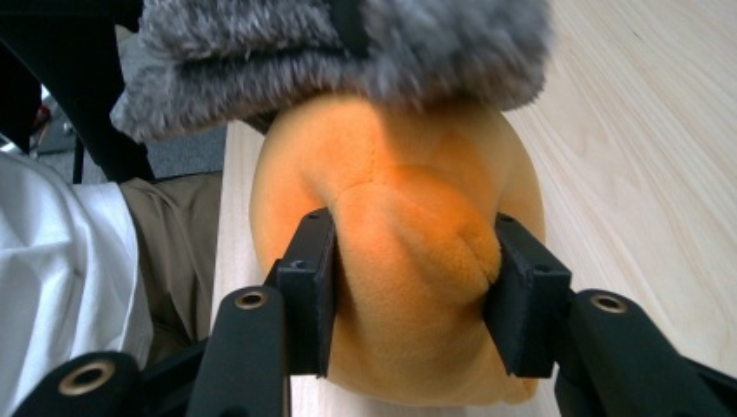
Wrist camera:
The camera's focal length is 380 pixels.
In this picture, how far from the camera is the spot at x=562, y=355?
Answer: 69 millimetres
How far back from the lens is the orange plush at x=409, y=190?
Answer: 79 millimetres
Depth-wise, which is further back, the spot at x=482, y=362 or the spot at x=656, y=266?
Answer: The spot at x=656, y=266
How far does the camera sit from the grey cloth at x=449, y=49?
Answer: 81 millimetres
